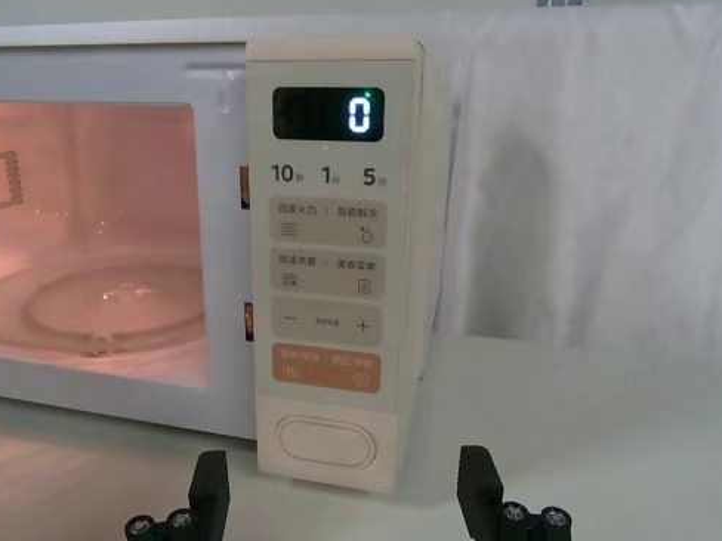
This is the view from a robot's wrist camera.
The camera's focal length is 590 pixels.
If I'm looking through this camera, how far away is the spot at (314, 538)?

316 millimeters

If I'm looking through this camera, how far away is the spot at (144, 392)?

363 millimeters

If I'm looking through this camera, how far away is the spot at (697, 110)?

567 millimeters

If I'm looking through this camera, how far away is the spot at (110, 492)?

338 millimeters

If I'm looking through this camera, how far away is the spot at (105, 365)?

388 millimeters

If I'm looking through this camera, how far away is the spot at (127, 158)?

626 millimeters

